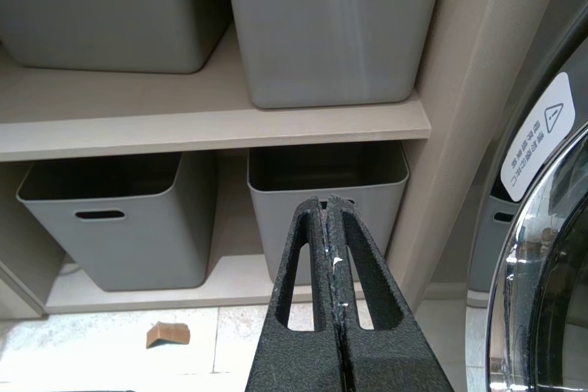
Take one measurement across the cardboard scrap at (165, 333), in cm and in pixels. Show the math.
True size ≈ 8.7 cm
Edge pixels: (146, 335), (189, 331)
Size in pixels = sqrt((189 - 146)^2 + (335 - 331)^2) = 43 px
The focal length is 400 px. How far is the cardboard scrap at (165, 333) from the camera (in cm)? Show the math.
Depth = focal length * true size / size in pixels = 400 * 8.7 / 43 = 80.9 cm
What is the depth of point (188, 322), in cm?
83.5
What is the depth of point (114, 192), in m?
0.87
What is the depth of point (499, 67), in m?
0.39
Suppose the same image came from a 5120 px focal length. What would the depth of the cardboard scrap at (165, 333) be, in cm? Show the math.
Depth = focal length * true size / size in pixels = 5120 * 8.7 / 43 = 1035.9 cm
